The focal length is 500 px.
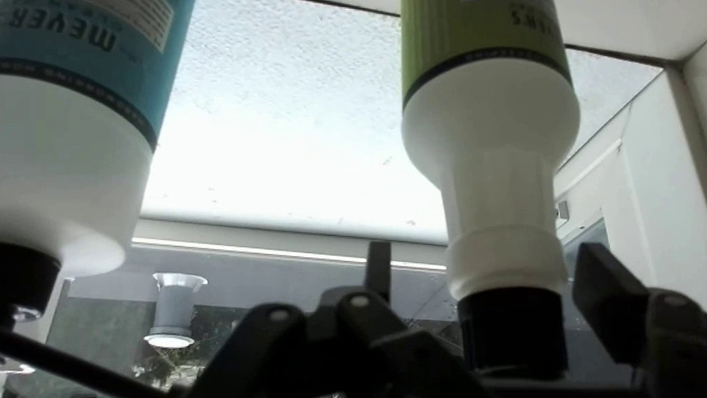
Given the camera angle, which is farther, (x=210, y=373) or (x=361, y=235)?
(x=361, y=235)

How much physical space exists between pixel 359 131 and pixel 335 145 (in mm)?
28

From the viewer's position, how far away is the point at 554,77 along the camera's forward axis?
0.172 meters

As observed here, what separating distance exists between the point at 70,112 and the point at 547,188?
0.153 metres

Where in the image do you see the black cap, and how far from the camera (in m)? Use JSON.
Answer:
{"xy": [512, 333], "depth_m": 0.142}

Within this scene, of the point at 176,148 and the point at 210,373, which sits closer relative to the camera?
the point at 210,373

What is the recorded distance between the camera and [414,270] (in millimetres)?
605

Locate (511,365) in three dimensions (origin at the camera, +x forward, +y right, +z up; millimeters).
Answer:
(139, 45, -48)

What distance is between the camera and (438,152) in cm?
17.8

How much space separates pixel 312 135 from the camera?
403 mm

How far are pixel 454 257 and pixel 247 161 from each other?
308mm

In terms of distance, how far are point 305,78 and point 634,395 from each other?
0.294 m

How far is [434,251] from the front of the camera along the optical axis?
59.2 centimetres

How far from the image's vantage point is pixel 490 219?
15.9 cm

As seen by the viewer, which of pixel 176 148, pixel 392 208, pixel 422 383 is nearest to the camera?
pixel 422 383

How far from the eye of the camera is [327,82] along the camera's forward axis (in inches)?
13.62

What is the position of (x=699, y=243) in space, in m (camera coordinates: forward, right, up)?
(0.282, 0.204, -0.026)

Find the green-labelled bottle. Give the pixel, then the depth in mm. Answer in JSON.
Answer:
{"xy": [495, 131], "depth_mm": 169}

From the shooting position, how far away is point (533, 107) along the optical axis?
6.67 inches
